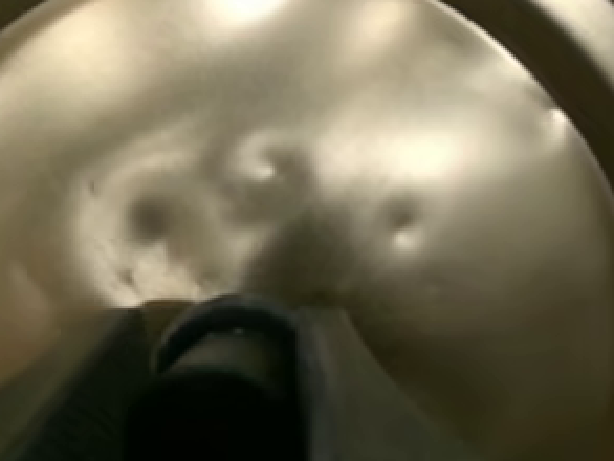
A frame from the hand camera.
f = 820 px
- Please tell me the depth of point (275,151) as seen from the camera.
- 147 millimeters
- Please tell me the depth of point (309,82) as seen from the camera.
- 146 millimeters
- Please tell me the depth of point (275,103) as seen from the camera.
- 146 millimeters
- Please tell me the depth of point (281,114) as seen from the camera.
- 146 millimeters
